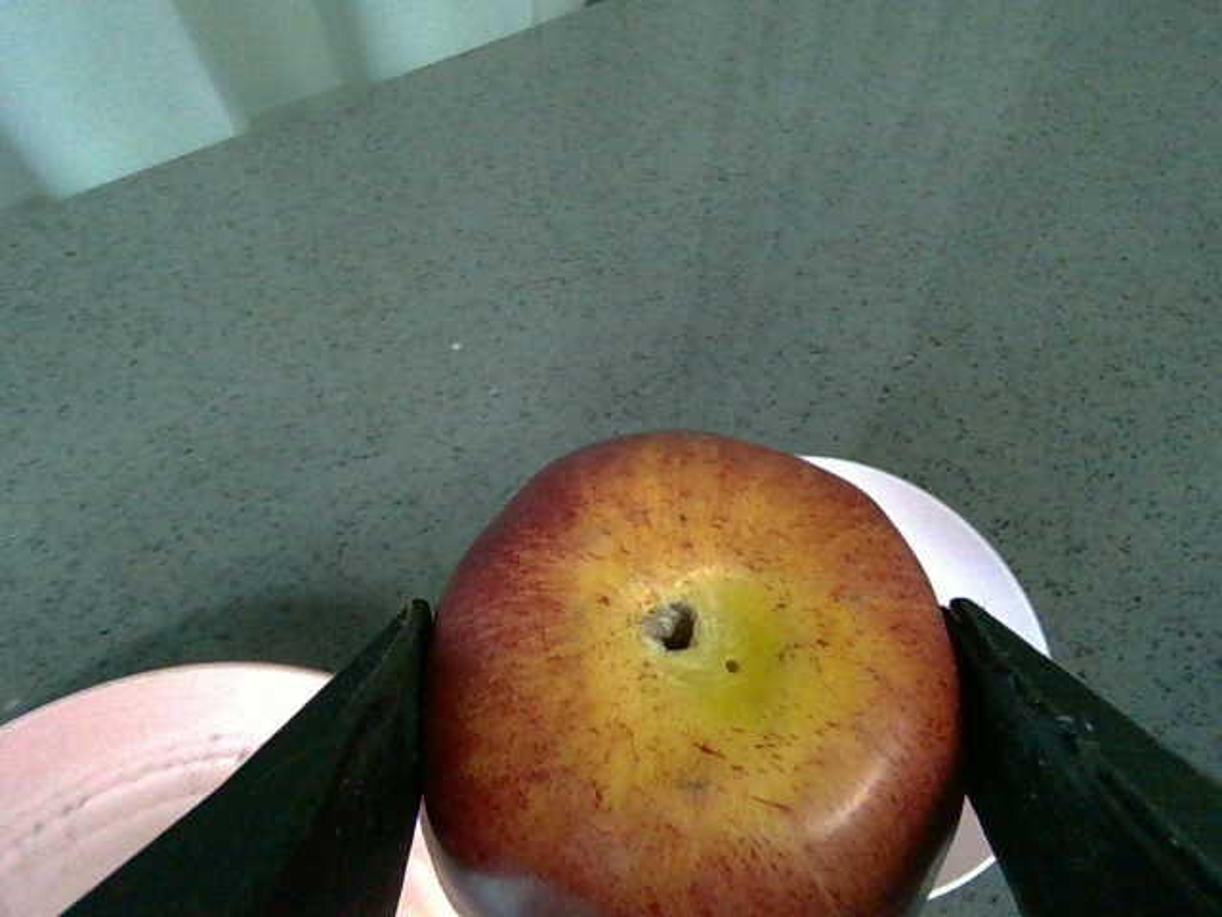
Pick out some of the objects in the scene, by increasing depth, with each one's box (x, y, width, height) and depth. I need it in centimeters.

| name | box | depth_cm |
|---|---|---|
| white plate | [0, 458, 1048, 459] | 21.3 |
| pink plate | [806, 457, 242, 441] | 22.4 |

